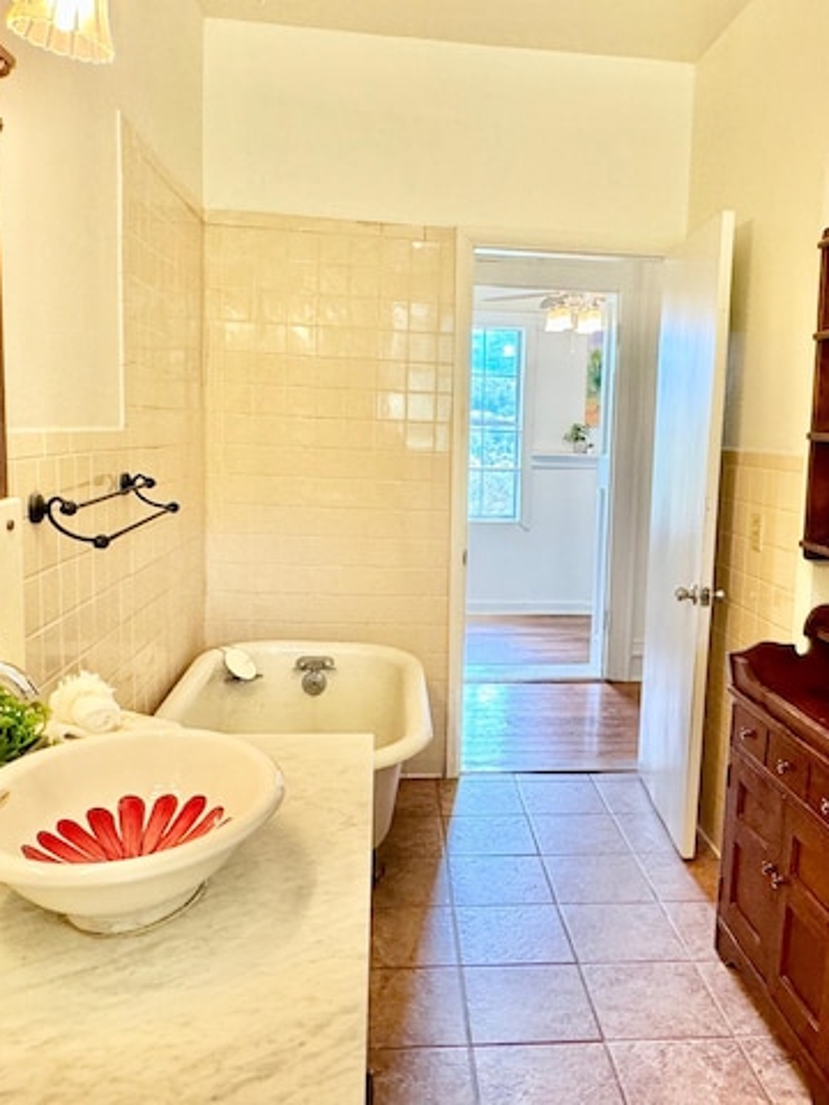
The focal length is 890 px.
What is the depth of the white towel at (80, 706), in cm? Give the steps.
Endpoints: (47, 705), (120, 706)
Actual size ≈ 12.1 cm
Apparent size = √((120 - 47)² + (706 - 705)²) = 73 px
Distance from the camera = focal length · actual size / apparent size = 890 · 12.1 / 73 = 147.5 cm
